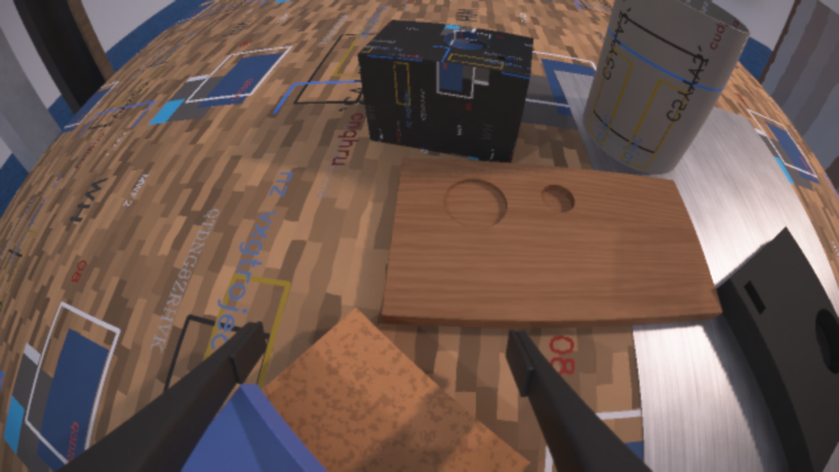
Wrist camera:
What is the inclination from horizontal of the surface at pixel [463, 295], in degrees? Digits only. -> 0
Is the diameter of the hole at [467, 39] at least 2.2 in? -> no
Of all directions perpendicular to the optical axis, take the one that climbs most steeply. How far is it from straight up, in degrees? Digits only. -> 56
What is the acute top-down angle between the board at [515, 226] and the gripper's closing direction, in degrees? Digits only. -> 3
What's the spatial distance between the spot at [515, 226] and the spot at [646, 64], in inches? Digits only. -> 5.1
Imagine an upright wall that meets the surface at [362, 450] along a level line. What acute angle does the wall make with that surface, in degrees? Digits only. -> 90
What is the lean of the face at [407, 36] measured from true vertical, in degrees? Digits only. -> 90
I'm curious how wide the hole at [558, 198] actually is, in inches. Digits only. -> 0.8
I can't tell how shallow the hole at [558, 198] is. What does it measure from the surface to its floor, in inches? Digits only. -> 0.2
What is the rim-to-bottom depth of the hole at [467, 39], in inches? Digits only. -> 0.2
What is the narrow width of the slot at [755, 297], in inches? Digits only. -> 0.4
